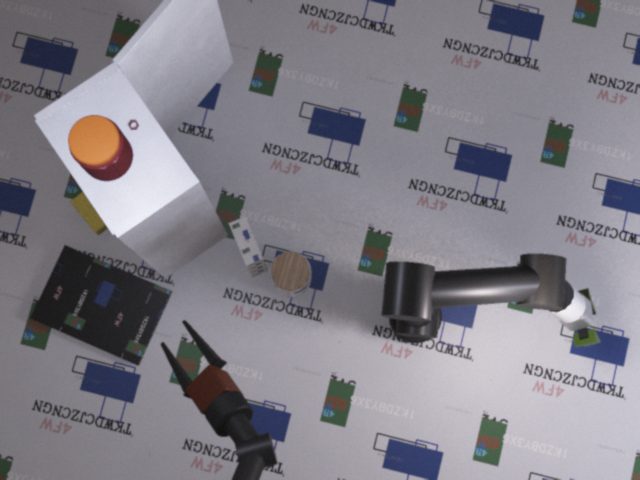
Q1. what depth is the jar at <290, 274> at
A rough figure will do.
A1. Seen from the camera, the jar at <290, 274> lies at a depth of 7 ft.

Q2. Give the depth of the book at <101, 305> relative to the camera. A rough figure will do.
A2. Measured from the camera, the book at <101, 305> is 8 ft away.

Q3. Find the distance between the jar at <290, 274> and the spot at pixel <32, 89>. A rough figure will do.
A3. Measured in 3D, the distance from the jar at <290, 274> to the spot at pixel <32, 89> is 2 ft.

Q4. how much further back is the spot at pixel <368, 65> compared to the spot at pixel <171, 239>
A rough figure will do.
A4. From the viewpoint, the spot at pixel <368, 65> is farther than the spot at pixel <171, 239> by approximately 1 ft.

Q5. Report the depth value at the box at <248, 246>. A rough figure will do.
A5. The estimated depth of the box at <248, 246> from the camera is 7 ft.

Q6. Quick one: depth of the spot at pixel <217, 238>? A rough figure will do.
A6. The range from the camera to the spot at pixel <217, 238> is 8 ft.

Q7. Check whether the distance from the camera to the spot at pixel <197, 240> is below 10 ft.
A7. Yes.

